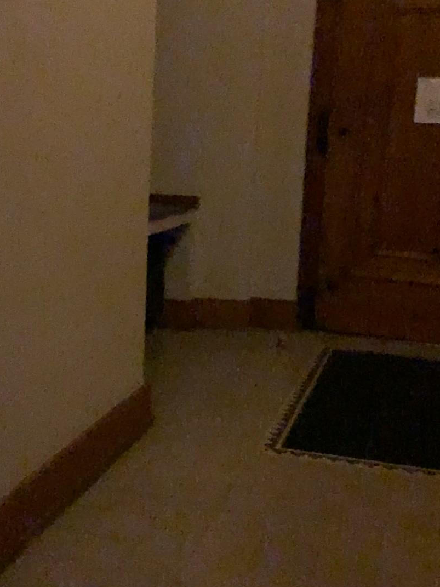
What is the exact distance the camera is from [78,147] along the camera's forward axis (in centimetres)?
318

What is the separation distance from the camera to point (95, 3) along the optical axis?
3234 millimetres

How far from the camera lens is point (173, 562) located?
2860mm

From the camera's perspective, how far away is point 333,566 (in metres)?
2.89

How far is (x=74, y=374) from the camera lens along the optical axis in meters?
3.33

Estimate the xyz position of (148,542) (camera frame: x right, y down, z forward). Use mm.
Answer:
(-244, 850, 2996)

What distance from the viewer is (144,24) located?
384 centimetres

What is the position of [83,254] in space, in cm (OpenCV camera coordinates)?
(-53, -15, 333)

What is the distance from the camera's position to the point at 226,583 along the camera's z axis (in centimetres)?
275

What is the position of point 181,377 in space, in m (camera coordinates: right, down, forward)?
(-0.22, 0.47, 4.90)

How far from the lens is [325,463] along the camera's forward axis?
380 cm

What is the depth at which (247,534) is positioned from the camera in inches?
122
